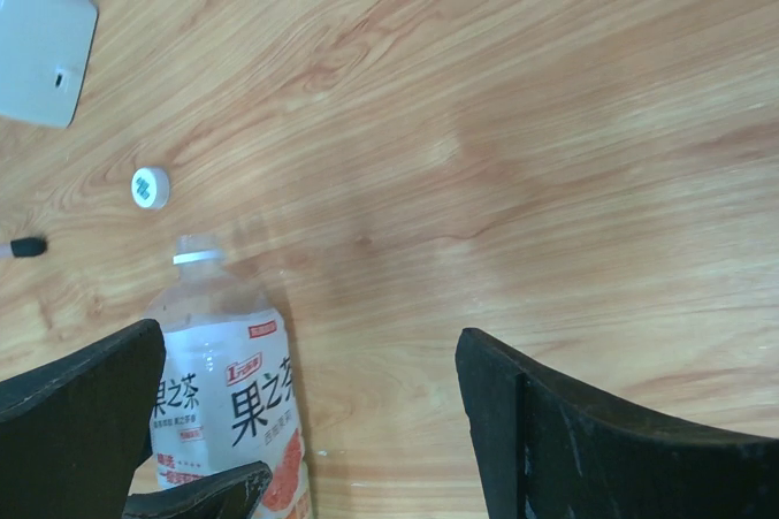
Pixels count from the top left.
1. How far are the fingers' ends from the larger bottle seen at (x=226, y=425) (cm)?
The fingertips are 14.2 cm from the larger bottle seen at (x=226, y=425).
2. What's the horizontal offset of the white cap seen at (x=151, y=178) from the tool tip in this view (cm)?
12.3 cm left, more or less.
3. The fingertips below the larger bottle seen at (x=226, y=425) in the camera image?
No.
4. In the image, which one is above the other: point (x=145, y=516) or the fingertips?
The fingertips appear above point (x=145, y=516) in the image.
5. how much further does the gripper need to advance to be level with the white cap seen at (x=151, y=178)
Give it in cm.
The white cap seen at (x=151, y=178): 19.9 cm.
